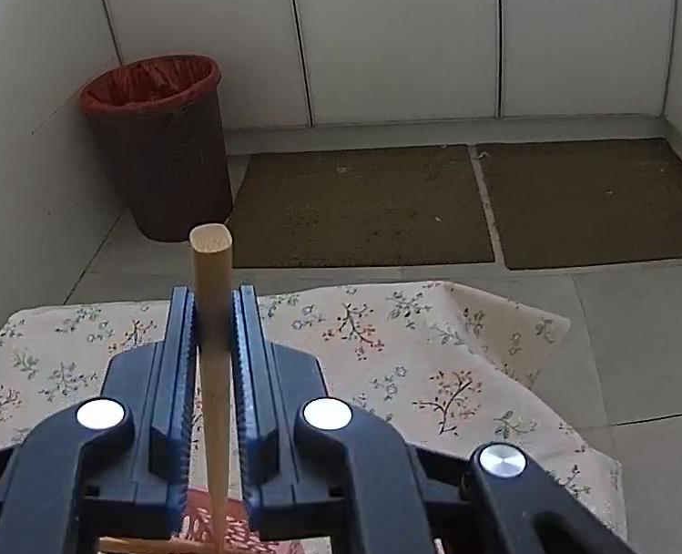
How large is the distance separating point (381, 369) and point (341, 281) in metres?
0.474

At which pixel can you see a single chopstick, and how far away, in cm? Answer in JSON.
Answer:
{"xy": [211, 295], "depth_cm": 11.1}

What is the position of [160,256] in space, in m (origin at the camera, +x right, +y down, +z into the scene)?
(-0.334, -0.034, 1.008)

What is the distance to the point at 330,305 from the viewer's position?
0.509m

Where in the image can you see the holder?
[225, 532]

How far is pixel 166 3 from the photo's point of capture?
3.182ft

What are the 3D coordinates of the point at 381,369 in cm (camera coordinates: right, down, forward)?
(3.5, 7.7, 46.7)

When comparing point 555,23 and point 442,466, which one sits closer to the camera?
point 442,466

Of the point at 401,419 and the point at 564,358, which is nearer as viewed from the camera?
the point at 401,419

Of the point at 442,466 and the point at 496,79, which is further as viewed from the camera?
the point at 496,79

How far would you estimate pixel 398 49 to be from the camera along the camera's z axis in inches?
40.38

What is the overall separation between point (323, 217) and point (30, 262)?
539 millimetres

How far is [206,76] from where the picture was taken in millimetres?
958

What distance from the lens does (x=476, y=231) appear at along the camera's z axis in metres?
0.997

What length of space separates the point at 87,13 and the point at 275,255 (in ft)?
1.959

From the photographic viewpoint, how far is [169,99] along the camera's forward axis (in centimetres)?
82.7

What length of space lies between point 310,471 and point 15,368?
1.669 ft

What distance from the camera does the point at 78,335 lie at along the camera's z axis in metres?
0.507

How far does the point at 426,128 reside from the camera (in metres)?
1.165
